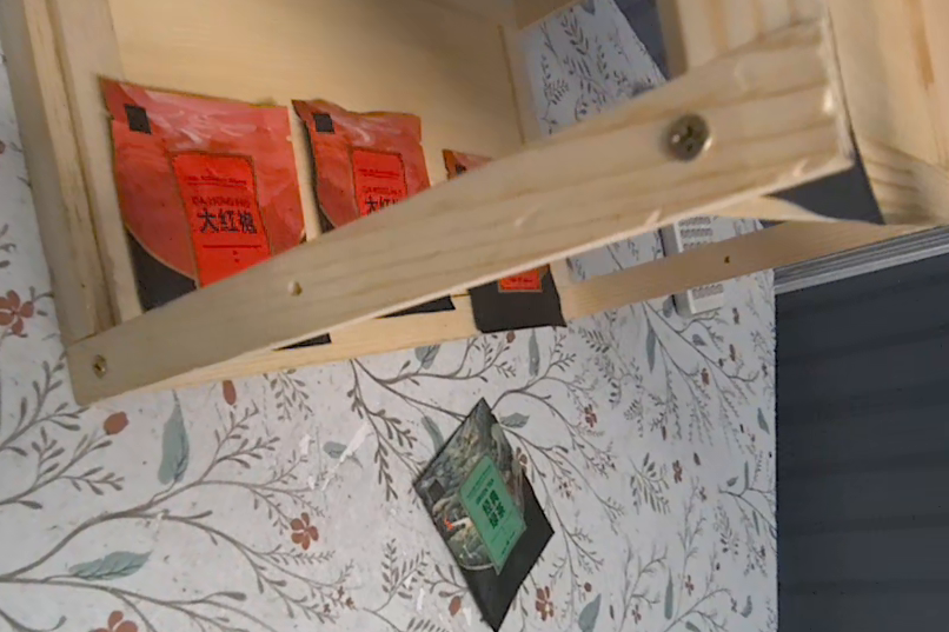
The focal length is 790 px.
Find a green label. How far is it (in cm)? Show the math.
Location: (488, 503)
Opposite edges: (472, 469), (511, 548)
Apparent size = sqrt((511 - 472)^2 + (548 - 469)^2) = 88 px
True size: about 4.7 cm
Depth = focal length * true size / apparent size = 790 * 4.7 / 88 = 42.2 cm
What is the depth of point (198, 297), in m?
0.21
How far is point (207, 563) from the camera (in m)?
0.29
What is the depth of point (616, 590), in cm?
51.1
